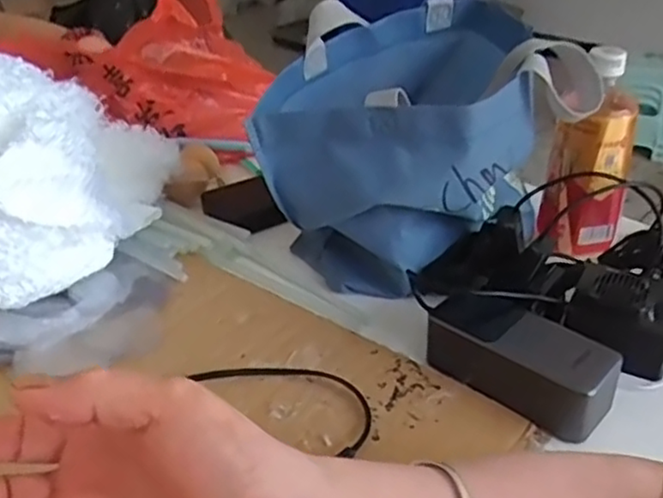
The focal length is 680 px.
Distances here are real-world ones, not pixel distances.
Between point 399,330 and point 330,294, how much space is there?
7.9 cm

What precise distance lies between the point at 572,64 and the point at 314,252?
27.8 cm

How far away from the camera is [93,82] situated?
0.830m

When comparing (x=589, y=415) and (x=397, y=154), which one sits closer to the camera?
(x=589, y=415)

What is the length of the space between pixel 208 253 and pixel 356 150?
0.697 feet

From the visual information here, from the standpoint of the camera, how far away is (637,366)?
494mm

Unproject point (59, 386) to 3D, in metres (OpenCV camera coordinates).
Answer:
(-0.092, 0.047, 0.236)

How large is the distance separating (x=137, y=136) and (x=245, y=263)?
0.169 metres

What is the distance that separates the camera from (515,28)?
0.584 meters

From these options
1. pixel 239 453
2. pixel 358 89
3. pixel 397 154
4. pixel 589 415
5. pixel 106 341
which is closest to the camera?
pixel 239 453

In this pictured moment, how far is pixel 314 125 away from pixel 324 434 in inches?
8.63

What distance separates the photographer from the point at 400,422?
466 mm

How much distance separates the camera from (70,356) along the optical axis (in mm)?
546

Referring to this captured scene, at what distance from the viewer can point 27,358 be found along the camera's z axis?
535mm

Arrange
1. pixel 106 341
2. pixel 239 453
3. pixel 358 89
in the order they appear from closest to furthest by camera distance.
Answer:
pixel 239 453 < pixel 106 341 < pixel 358 89

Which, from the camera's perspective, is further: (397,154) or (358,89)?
(358,89)

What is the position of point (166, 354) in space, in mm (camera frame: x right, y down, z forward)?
(-130, 83, 548)

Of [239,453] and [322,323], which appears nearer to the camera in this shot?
[239,453]

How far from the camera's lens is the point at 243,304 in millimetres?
594

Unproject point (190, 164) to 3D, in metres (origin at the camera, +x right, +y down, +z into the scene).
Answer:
(-0.154, -0.093, 0.765)

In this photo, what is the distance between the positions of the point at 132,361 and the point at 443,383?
243 mm

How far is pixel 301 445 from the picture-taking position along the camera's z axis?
0.457 metres

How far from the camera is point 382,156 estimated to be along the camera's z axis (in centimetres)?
50.5
